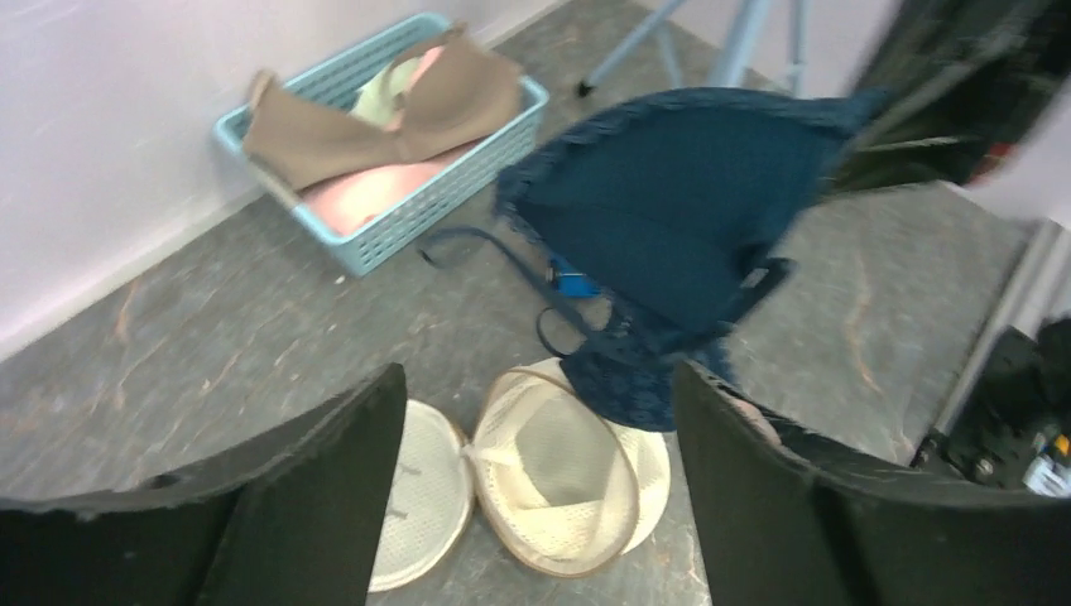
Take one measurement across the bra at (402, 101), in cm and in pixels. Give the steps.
Real size ≈ 29.4 cm
Endpoints: (244, 139), (521, 74)
Size in pixels = √((521 − 244)² + (139 − 74)²) = 285 px
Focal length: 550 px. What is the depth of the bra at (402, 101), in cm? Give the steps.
Distance = focal length × real size ÷ size in pixels = 550 × 29.4 ÷ 285 = 56.7 cm
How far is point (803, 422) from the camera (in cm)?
54.5
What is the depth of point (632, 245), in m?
0.245
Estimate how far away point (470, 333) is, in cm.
55.9
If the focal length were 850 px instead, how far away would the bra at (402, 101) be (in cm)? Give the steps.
Distance = focal length × real size ÷ size in pixels = 850 × 29.4 ÷ 285 = 87.7 cm
